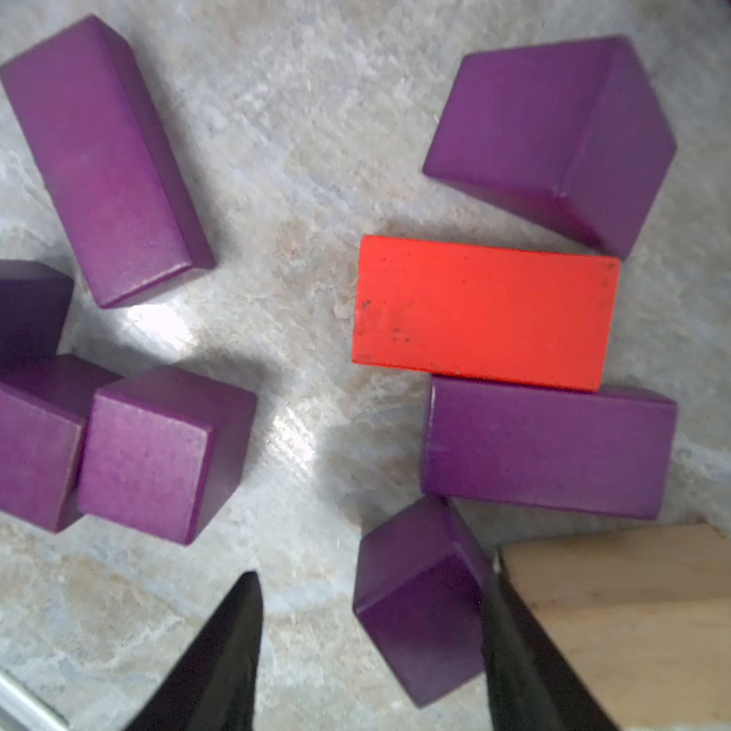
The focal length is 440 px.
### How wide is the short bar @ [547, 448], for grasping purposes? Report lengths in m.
approx. 0.028 m

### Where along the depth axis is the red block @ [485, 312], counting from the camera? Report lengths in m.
approx. 0.102 m

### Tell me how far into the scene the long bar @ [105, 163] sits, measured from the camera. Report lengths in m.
approx. 0.103 m

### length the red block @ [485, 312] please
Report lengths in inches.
approx. 2.3 in

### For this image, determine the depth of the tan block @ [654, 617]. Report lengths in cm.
approx. 9.8 cm

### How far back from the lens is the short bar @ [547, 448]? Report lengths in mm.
approx. 107 mm

